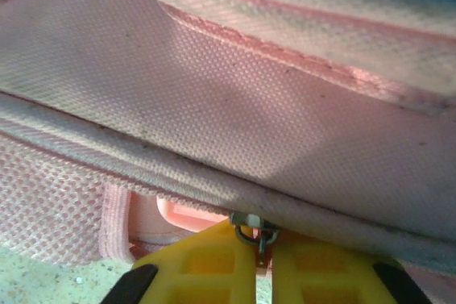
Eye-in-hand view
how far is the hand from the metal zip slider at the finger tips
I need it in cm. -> 2.4
